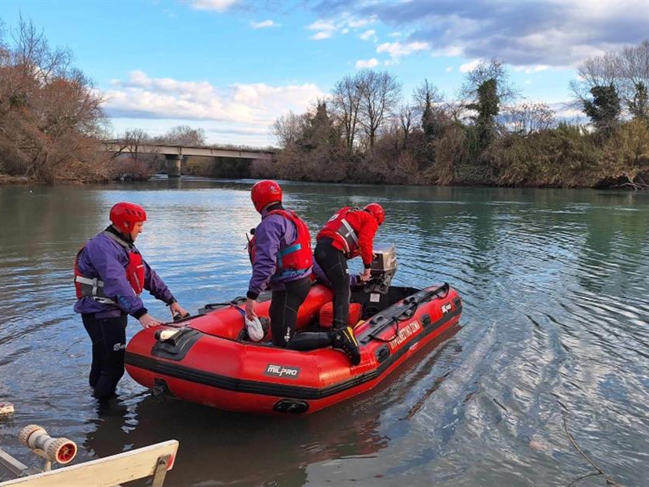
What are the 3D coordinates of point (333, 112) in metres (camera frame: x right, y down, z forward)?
(1.03, -15.00, 63.37)

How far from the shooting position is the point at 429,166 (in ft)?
172

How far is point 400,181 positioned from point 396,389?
49050 millimetres

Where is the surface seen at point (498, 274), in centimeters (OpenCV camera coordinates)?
(332, 59, 1038)

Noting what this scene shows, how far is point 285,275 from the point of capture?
4.85 metres

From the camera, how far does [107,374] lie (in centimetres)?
474

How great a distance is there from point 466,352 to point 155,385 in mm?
3479

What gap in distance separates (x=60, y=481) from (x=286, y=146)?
220 ft

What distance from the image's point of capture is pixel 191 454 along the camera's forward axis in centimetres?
412

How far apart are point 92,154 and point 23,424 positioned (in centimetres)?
4589

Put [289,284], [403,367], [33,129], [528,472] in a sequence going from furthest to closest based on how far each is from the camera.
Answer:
1. [33,129]
2. [403,367]
3. [289,284]
4. [528,472]

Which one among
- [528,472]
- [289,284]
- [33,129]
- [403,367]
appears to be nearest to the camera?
[528,472]

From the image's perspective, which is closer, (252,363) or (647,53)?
(252,363)

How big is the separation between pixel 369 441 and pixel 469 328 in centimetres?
324

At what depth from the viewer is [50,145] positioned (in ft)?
140

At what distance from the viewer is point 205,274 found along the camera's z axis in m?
10.5

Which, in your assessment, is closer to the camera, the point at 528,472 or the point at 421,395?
the point at 528,472

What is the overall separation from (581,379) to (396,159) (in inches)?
2011

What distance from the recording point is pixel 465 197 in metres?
32.9

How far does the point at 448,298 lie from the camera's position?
7.02 meters

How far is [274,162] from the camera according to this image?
70.6m

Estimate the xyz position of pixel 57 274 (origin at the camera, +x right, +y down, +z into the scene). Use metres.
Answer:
(-4.82, 0.55, 10.42)

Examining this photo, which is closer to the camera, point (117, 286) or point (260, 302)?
point (117, 286)
